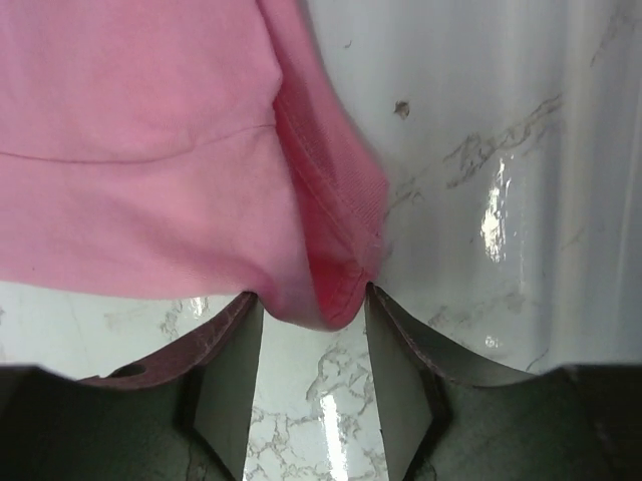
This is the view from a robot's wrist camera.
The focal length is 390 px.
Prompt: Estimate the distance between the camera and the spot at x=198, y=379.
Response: 2.7 in

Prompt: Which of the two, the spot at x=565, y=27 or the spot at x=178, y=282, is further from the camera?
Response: The spot at x=178, y=282

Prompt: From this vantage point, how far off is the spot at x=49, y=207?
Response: 6.8 in

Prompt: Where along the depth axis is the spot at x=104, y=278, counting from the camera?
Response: 7.0 in

